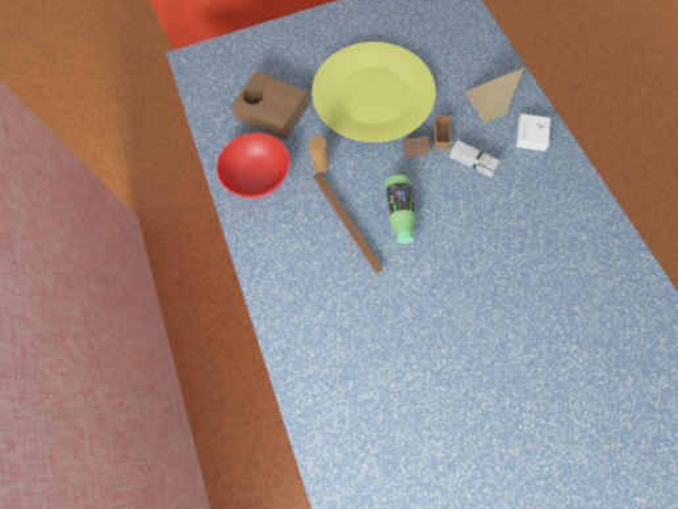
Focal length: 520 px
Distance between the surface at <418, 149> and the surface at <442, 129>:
8.7 cm
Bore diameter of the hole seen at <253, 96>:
4.3 cm
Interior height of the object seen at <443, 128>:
2.4 cm
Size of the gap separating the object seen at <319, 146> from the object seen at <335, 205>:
0.9 cm
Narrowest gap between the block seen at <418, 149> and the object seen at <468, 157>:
4.3 cm
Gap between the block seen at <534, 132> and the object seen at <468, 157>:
6.9 cm
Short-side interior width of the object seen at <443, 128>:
2.8 cm
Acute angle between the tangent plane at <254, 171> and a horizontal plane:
0 deg
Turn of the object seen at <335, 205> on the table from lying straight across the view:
60 deg
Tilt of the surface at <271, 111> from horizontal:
0 deg
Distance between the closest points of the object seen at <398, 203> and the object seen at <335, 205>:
5.1 cm
